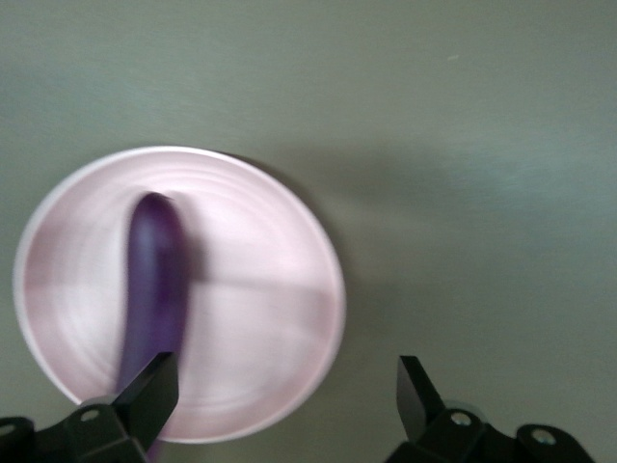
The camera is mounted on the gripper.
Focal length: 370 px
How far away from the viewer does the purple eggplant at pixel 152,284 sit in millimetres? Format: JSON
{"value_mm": 204}
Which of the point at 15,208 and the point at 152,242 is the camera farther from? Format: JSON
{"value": "point at 15,208"}
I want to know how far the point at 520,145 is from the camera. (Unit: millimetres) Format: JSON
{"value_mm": 238}
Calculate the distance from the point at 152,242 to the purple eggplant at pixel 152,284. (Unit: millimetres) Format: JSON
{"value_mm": 23}
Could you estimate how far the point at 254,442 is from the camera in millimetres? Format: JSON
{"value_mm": 281}
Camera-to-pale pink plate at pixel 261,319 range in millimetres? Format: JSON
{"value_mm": 250}
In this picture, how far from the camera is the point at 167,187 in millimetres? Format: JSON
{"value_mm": 227}
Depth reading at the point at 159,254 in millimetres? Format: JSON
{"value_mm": 204}
